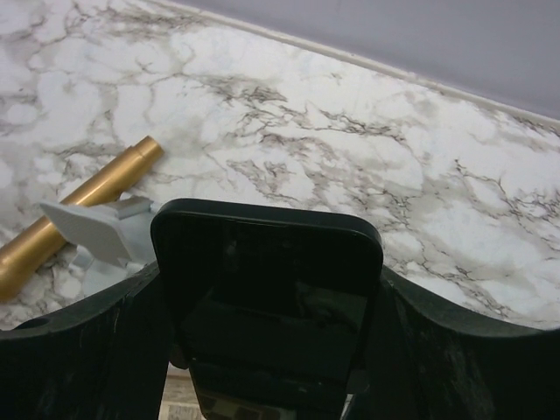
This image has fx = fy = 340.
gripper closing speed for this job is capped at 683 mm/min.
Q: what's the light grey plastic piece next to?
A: it's next to a gold-coloured tube on the marbled surface.
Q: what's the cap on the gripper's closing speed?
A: the closing speed is capped at 683 mm/min.
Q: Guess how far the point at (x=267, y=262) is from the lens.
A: About 10.5 cm.
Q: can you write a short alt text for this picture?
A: a black gripper reaches over a white marbled surface with a gold tube and a pale plastic piece on the left.
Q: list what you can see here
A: gold tube, light grey plastic piece, black gripper, marbled surface
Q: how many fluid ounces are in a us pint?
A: 16 us fluid ounces
